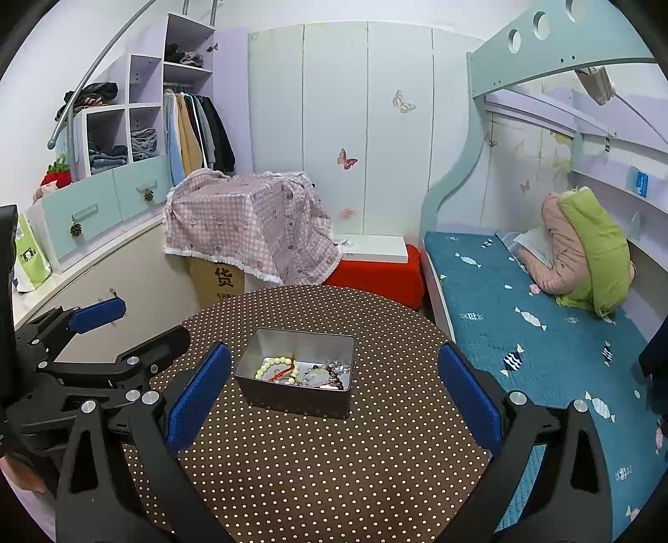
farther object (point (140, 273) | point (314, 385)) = Point (140, 273)
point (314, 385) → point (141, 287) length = 96.6 centimetres
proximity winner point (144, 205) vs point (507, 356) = Point (507, 356)
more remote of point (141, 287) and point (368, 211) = Point (368, 211)
